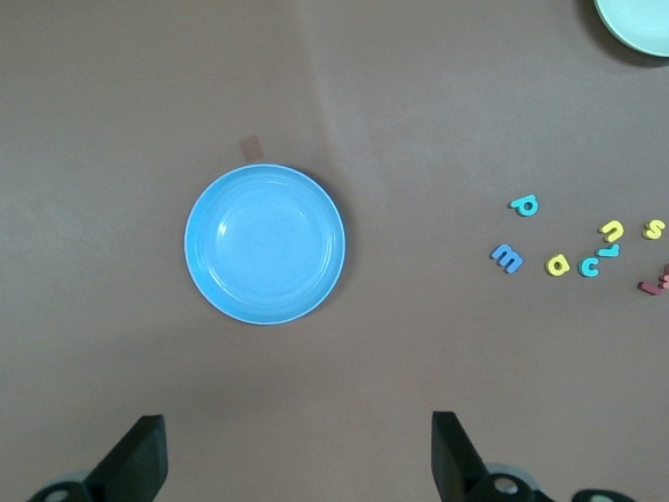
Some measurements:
Question: camera to the scale @ (242, 258) distance pls
Answer in mm. Answer in JSON.
Answer: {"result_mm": null}

Question: Where in the image do you see a blue plate, and how far from the camera (in mm)? Answer in JSON.
Answer: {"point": [263, 244], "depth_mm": 570}

